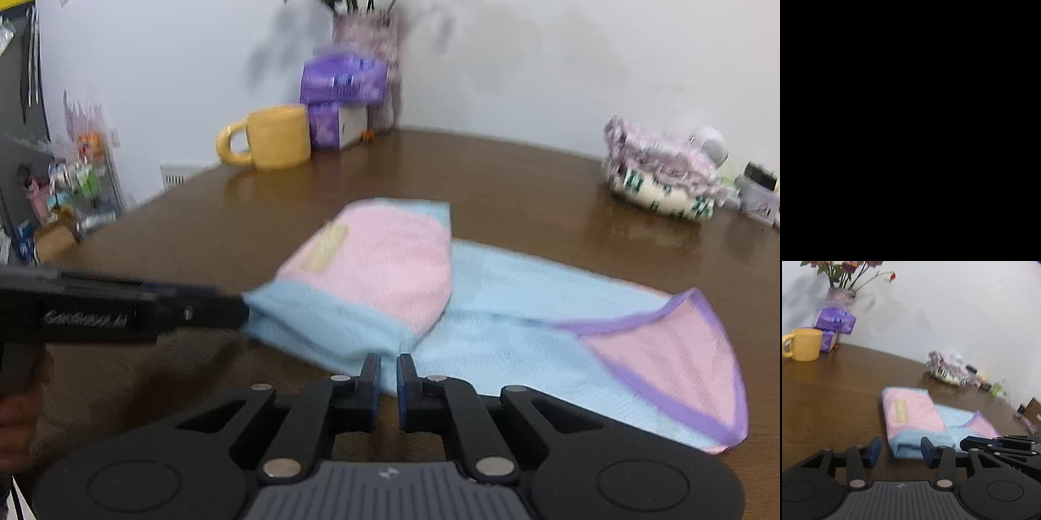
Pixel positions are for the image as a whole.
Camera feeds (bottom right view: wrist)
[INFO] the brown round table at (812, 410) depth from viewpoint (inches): 7.4
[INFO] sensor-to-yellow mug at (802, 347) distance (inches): 11.6
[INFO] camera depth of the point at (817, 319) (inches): 13.8
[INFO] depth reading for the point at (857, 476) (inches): 2.3
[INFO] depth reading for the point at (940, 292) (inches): 25.8
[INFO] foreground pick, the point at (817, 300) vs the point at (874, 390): point at (874, 390)
